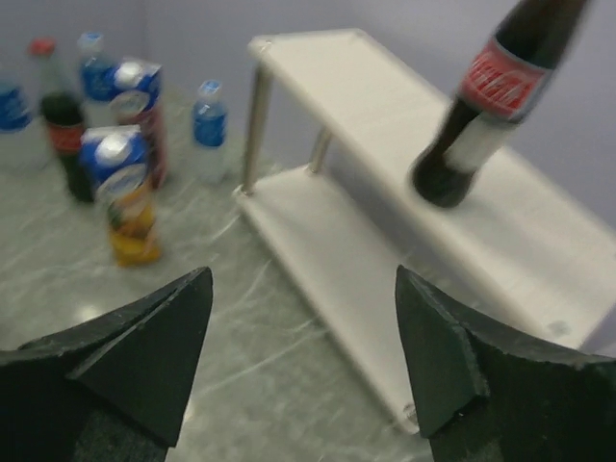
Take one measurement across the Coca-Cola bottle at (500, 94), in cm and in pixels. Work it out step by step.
Physical size ≈ 5.5 cm
Endpoints: (466, 74), (528, 112)
Apparent size = √((528 - 466)² + (112 - 74)²) = 73 px
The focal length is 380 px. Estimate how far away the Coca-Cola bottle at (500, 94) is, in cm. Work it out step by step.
Distance from the camera = focal length · physical size / apparent size = 380 · 5.5 / 73 = 28.6 cm
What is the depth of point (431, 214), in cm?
35.8
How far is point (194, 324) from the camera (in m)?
0.127
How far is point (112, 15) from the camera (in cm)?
84.6
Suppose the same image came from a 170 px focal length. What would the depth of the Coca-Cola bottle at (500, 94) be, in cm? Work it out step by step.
Distance from the camera = focal length · physical size / apparent size = 170 · 5.5 / 73 = 12.8 cm
